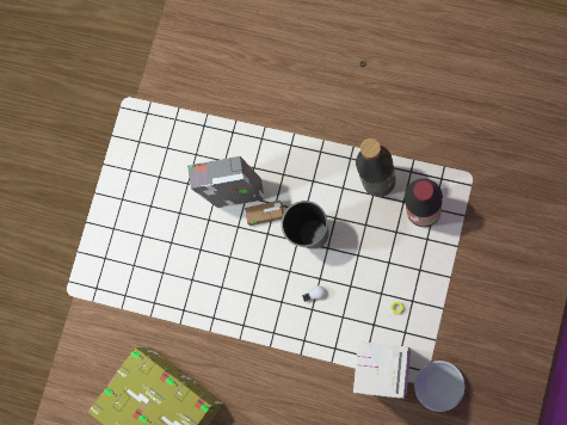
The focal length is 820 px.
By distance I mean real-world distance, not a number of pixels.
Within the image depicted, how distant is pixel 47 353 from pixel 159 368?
1127mm

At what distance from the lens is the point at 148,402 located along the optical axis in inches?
53.91

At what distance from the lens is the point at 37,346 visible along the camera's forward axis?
7.881 ft

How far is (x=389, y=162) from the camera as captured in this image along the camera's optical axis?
130.6cm

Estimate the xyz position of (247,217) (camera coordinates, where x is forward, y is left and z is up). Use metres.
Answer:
(1.460, 0.062, -0.009)

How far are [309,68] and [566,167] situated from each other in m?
0.494

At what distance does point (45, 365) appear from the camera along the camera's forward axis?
7.835 feet

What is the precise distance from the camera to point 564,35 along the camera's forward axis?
1444 mm

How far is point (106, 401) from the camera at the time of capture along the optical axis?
54.40 inches

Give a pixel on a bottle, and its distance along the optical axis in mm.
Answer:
(375,168), 1287 mm

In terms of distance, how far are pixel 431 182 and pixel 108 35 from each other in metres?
1.523

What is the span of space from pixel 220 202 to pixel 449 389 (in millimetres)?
509

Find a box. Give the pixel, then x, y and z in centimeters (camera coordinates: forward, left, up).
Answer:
[264,213], at (145.7, 3.3, -0.1)

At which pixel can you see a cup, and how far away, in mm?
(306, 225), 1460 mm

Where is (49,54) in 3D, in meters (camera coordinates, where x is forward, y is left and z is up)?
(2.556, 0.700, 0.476)

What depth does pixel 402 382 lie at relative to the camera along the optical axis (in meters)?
1.187

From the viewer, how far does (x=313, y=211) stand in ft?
4.609
